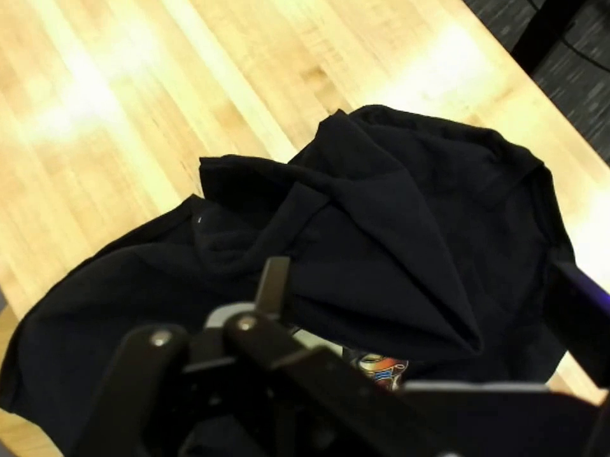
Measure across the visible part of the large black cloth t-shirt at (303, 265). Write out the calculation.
Physical span ≈ 50.5 cm
Endpoints: (33, 307), (563, 226)
Apparent span = √((563 - 33)² + (307 - 226)²) = 536 px
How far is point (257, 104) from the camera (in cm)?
52.5
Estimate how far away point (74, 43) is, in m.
0.552
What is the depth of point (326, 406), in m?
0.083
